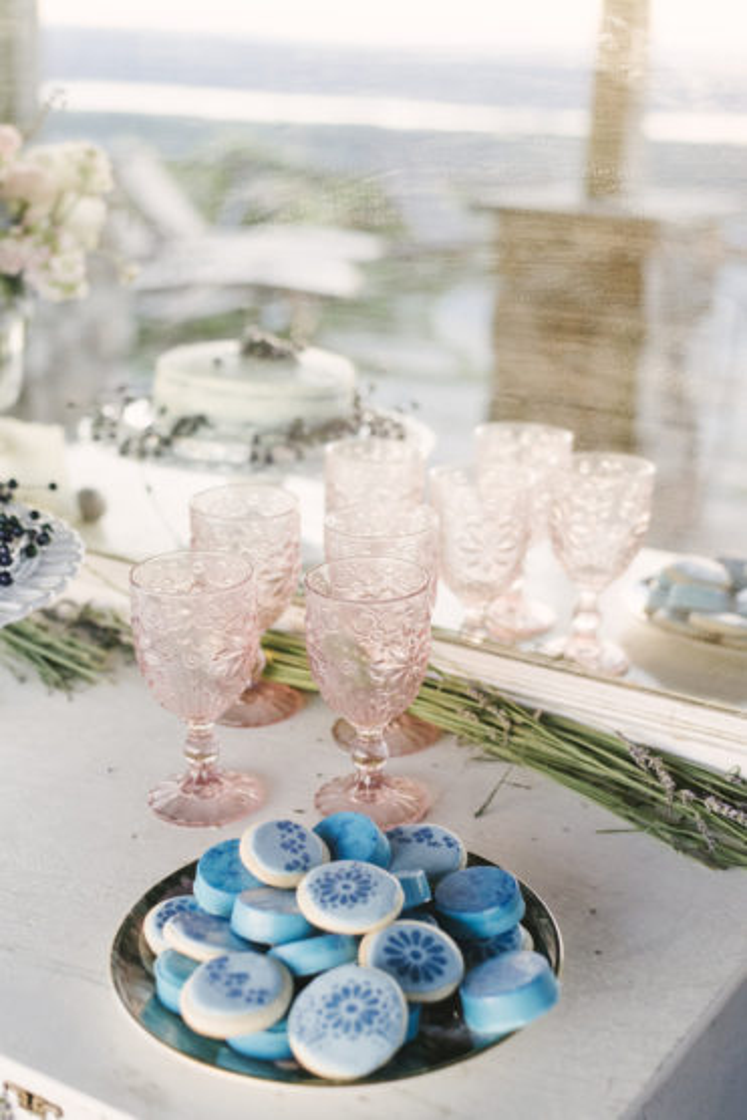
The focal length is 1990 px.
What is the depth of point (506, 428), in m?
1.527
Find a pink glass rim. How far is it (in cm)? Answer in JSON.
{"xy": [369, 563], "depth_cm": 134.5}
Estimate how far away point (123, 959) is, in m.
1.170
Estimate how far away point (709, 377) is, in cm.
143.1
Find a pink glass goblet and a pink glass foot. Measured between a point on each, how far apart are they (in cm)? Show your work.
Pink glass goblet: pixel (198, 671), depth: about 129.7 cm
Pink glass foot: pixel (206, 796), depth: about 135.1 cm
Difference across the image: about 8.8 cm
Depth difference = 135.1 - 129.7 = 5.4 cm
Straight-line distance = sqrt(difference across the image^2 + depth difference^2) = sqrt(8.8^2 + 5.4^2) = 10.3 cm
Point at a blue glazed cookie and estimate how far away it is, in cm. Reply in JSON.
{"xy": [347, 1022], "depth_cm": 108.0}
